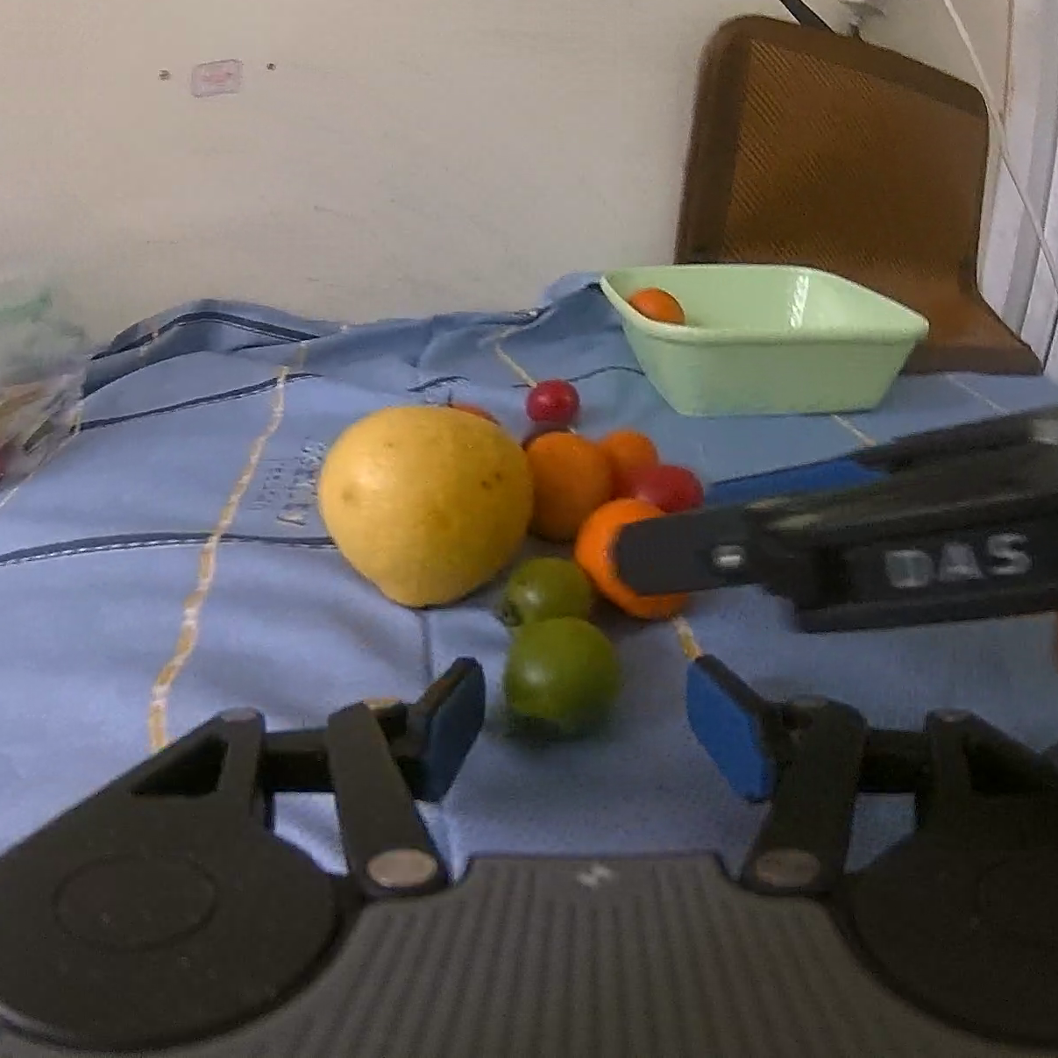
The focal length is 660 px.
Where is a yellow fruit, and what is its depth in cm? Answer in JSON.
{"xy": [425, 493], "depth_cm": 17.1}
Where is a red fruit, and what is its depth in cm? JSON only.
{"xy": [668, 486], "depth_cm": 22.4}
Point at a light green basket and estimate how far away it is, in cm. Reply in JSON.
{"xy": [770, 339], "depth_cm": 30.3}
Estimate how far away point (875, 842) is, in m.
0.13
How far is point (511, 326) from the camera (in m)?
0.47
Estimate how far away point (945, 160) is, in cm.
50.3
